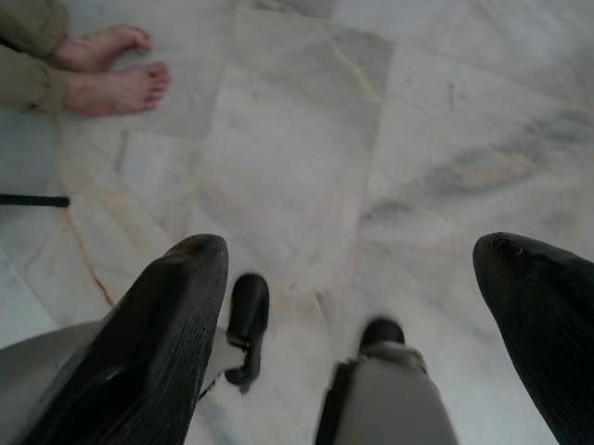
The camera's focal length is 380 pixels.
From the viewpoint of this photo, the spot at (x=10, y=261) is 84 centimeters away.
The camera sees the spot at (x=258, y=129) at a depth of 71 centimeters.
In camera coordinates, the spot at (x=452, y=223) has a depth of 61 centimeters.
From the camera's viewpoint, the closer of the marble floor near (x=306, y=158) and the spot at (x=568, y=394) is the spot at (x=568, y=394).
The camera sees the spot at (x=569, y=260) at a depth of 7 centimeters.
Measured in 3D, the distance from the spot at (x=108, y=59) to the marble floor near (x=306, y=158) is 48 centimeters.
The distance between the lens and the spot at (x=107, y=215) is 78 centimeters.
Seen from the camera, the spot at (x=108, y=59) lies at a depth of 79 centimeters.
